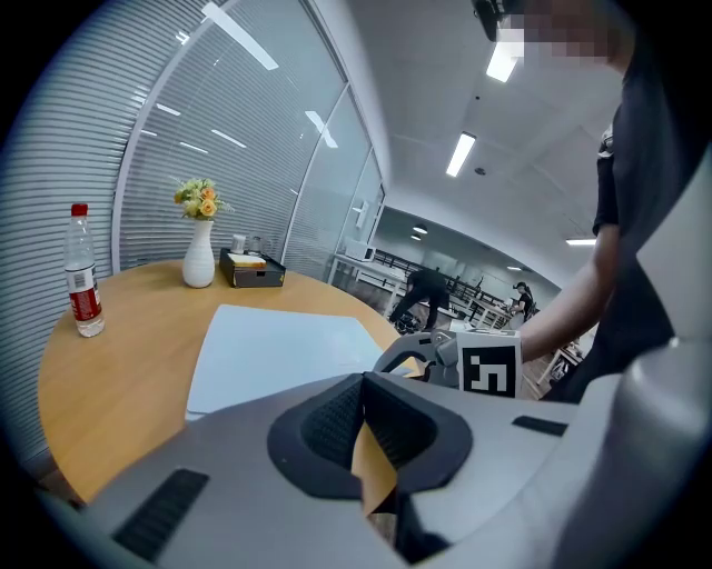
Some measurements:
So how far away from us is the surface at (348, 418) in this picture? about 81mm
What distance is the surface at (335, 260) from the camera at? about 2308mm
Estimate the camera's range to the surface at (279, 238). about 1208mm
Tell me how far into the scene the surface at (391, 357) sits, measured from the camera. about 222mm
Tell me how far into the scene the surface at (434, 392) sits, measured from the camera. about 73mm
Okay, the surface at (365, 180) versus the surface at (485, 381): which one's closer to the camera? the surface at (485, 381)
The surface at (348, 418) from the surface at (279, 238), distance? about 1355mm
